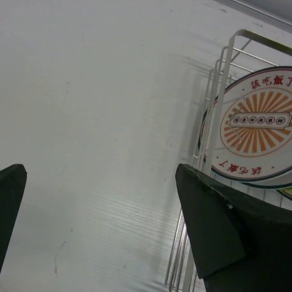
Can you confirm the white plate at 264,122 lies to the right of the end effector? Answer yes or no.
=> Yes.
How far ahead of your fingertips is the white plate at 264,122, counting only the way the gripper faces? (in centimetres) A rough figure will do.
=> Around 15 cm forward.
